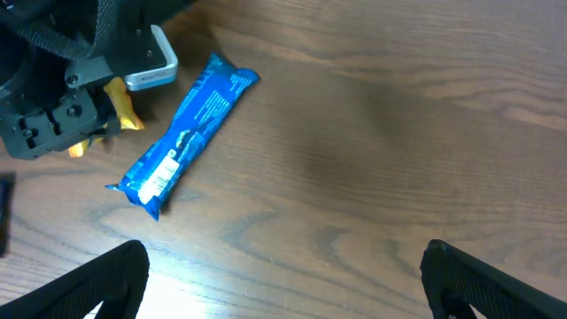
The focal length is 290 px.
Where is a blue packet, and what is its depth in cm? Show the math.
Pixel: (146, 184)
Opposite edges: (132, 202), (232, 64)
Span in the image = sqrt((232 - 132)^2 + (202 - 64)^2) = 170 px
Real span ≈ 16.8 cm
Depth = focal length * real span / span in the image = 290 * 16.8 / 170 = 28.7 cm
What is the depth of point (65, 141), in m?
0.206
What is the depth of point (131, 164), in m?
0.304
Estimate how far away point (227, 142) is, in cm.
31.9
